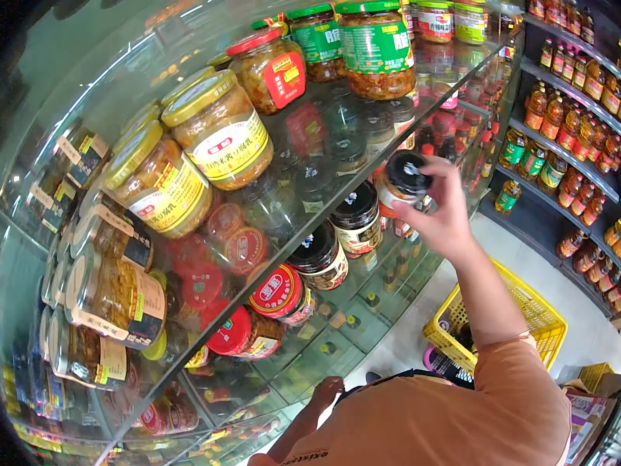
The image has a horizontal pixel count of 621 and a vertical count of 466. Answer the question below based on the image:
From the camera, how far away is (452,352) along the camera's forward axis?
75.6 centimetres

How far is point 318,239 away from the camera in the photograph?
0.265 meters

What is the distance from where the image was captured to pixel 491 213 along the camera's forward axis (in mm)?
1537

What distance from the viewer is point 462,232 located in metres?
0.261

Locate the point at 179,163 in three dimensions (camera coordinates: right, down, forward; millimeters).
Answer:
(-102, -53, 158)

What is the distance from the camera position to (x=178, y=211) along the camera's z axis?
168mm

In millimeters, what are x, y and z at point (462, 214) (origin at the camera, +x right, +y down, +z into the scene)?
(191, -25, 256)

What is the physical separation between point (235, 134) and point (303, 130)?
0.144 metres

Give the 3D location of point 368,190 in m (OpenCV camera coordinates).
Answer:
(0.069, -0.051, 0.279)

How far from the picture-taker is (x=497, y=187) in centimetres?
135.8

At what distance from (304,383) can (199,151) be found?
98.6 centimetres

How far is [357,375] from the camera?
4.552ft

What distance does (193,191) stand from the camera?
17.5 centimetres

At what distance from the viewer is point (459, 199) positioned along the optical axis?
24.9cm

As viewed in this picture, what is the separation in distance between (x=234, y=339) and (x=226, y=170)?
17.8 centimetres
